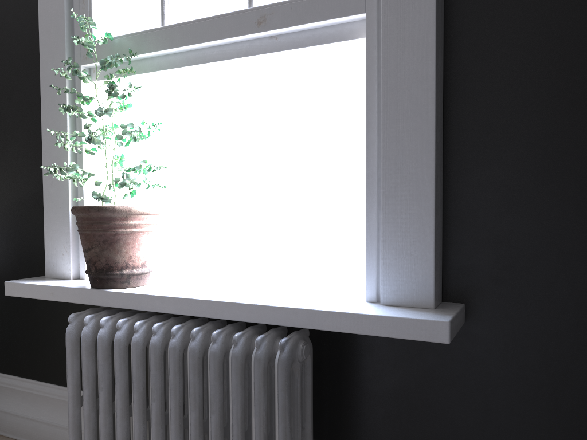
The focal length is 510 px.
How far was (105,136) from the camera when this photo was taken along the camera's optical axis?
2128 mm

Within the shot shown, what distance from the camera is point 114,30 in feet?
7.42

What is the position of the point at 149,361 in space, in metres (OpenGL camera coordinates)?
(-0.56, -0.51, -1.96)

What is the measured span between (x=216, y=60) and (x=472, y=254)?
1247mm

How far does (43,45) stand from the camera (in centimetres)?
239

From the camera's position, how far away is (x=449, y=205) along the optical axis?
1.73m

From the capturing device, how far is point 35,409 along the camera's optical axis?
2.70 m

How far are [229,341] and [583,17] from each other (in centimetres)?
153

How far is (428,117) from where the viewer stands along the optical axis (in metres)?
1.62

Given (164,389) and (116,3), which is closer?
(164,389)

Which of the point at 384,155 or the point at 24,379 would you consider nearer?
the point at 384,155

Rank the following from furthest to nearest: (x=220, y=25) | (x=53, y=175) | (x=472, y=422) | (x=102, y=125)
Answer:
(x=53, y=175) > (x=102, y=125) > (x=220, y=25) > (x=472, y=422)

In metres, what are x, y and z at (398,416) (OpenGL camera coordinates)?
(0.38, -0.67, -1.84)

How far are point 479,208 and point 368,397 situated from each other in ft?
2.62

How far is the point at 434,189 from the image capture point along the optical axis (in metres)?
1.62

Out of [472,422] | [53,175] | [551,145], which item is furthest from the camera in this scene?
[53,175]

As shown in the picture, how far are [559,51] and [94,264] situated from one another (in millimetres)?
1843

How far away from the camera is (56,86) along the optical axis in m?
2.06

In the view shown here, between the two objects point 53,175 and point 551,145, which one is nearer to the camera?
point 551,145

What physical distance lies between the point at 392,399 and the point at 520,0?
1.41m

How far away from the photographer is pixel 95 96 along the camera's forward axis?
2407 mm

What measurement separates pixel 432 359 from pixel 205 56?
1474 millimetres

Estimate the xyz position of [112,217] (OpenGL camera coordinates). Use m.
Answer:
(-0.72, 0.05, -2.02)
